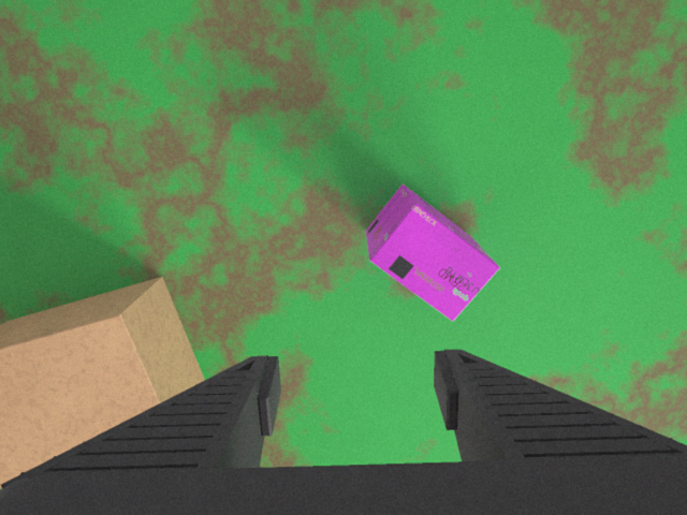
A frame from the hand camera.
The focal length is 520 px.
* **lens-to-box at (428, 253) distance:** 297 millimeters.
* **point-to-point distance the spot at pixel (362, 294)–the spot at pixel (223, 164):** 136 millimeters.
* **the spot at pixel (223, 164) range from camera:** 361 millimeters.
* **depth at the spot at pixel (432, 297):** 305 millimeters.
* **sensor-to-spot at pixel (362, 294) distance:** 386 millimeters.
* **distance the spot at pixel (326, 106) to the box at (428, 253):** 127 millimeters.
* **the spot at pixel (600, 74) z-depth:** 342 millimeters.
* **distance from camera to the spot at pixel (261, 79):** 346 millimeters.
